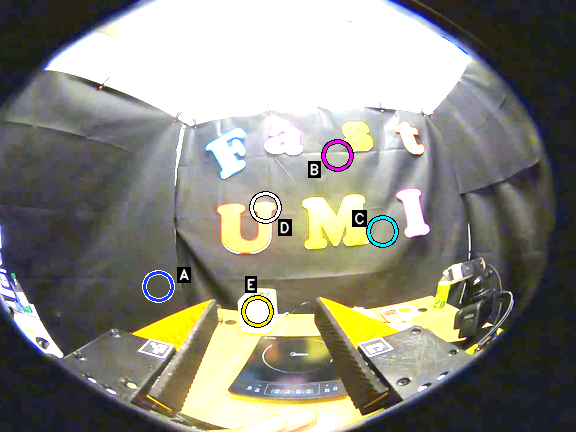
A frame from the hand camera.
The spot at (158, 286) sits 73.3 cm from the camera.
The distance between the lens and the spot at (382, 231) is 92.8 cm.
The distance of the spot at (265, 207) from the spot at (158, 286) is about 73.1 cm.
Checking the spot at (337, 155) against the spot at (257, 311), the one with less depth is the spot at (257, 311).
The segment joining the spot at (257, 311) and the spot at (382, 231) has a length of 74.9 cm.
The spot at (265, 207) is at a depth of 98.9 cm.
